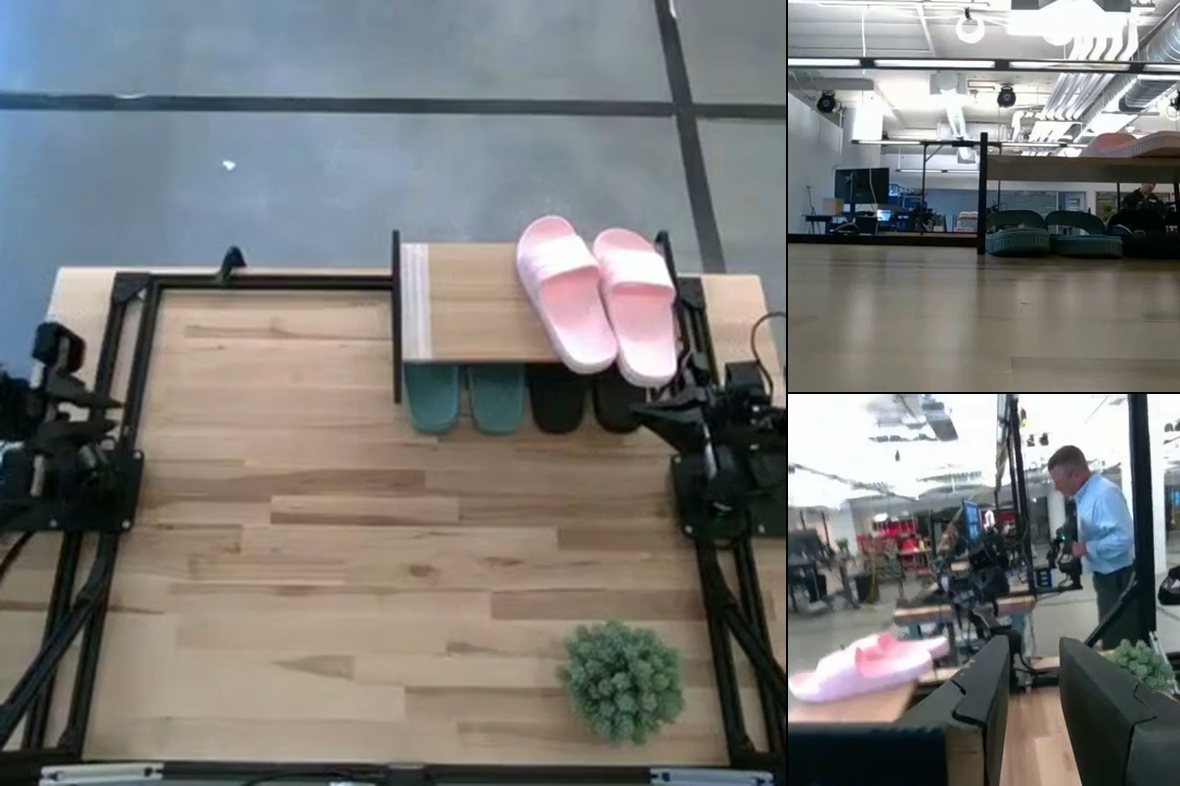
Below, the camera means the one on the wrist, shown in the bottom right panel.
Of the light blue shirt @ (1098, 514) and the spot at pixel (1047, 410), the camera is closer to the light blue shirt @ (1098, 514).
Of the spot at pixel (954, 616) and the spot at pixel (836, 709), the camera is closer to the spot at pixel (836, 709).
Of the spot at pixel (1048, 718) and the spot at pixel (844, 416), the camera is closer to the spot at pixel (1048, 718).
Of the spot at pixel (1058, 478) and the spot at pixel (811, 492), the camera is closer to the spot at pixel (1058, 478).
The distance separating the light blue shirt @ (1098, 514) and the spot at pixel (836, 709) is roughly 1.6 m.
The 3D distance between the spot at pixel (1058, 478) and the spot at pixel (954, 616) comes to 1.0 m.
